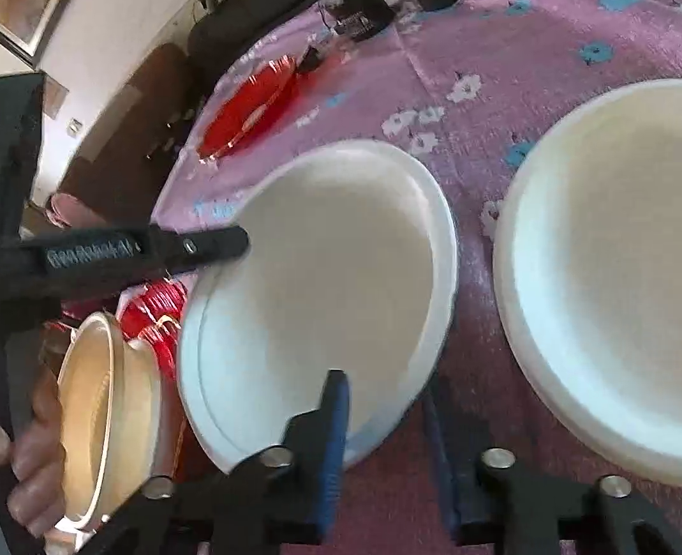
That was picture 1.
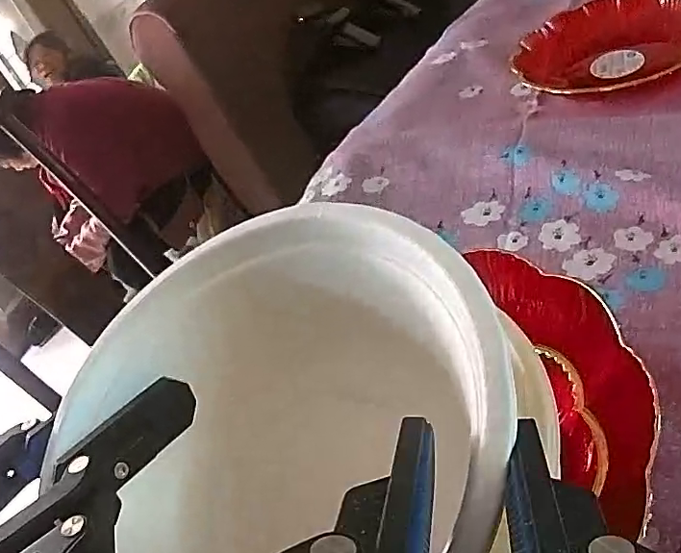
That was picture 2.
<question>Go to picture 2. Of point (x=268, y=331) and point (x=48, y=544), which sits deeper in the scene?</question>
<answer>point (x=268, y=331)</answer>
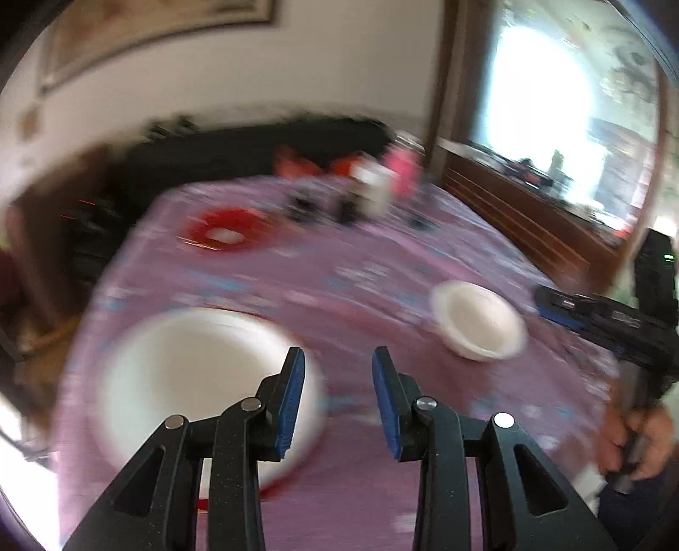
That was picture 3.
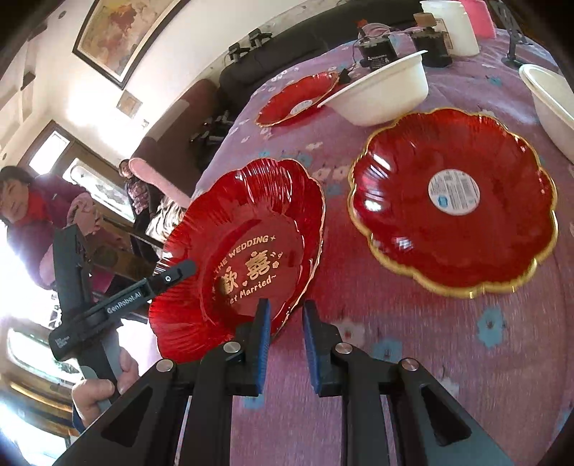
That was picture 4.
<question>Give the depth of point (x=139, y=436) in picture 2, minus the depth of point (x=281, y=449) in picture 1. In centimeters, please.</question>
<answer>9.0 cm</answer>
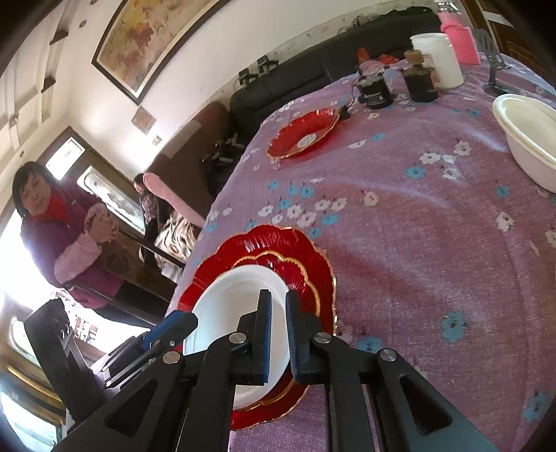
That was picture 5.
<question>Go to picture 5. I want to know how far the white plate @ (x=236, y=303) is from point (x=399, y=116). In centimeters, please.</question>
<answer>~35.7 cm</answer>
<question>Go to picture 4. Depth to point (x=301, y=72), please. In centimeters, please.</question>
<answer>~42.8 cm</answer>
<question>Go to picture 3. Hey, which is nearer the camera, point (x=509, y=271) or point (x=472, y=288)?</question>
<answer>point (x=472, y=288)</answer>
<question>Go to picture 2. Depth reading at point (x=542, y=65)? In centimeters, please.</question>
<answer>~42.0 cm</answer>
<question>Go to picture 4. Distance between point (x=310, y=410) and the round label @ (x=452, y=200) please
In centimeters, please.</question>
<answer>~17.9 cm</answer>
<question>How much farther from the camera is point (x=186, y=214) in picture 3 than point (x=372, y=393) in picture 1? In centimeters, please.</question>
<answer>37.4 cm</answer>
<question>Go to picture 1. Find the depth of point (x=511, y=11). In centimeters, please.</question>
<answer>~23.1 cm</answer>
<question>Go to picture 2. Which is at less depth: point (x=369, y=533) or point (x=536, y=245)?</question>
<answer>point (x=369, y=533)</answer>
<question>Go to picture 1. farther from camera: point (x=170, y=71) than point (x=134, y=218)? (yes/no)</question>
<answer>yes</answer>
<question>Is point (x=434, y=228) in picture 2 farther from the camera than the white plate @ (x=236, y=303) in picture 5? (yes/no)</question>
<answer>yes</answer>
